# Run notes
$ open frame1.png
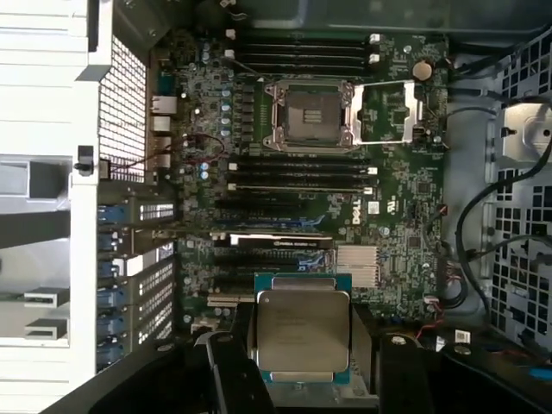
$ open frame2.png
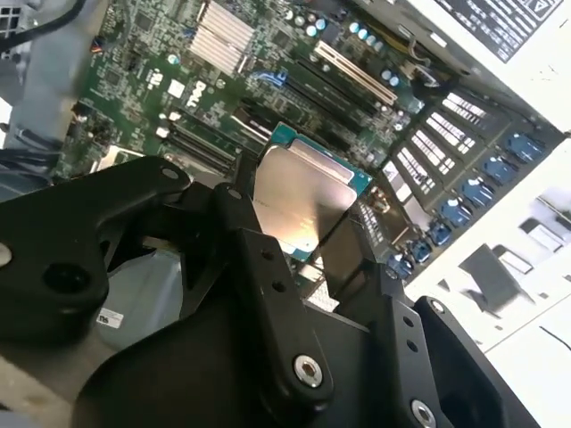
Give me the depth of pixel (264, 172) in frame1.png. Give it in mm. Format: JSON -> {"estimate_mm": 359}
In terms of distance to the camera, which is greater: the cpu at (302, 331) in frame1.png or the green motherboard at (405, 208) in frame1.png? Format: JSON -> {"estimate": "green motherboard"}
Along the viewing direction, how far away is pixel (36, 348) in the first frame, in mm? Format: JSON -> {"estimate_mm": 397}
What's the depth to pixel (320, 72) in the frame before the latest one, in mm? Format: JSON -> {"estimate_mm": 358}
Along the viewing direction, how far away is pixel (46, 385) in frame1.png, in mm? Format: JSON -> {"estimate_mm": 400}
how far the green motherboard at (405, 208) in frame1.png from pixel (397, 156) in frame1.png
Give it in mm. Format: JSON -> {"estimate_mm": 56}
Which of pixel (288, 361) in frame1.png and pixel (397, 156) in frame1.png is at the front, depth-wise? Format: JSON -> {"estimate": "pixel (288, 361) in frame1.png"}
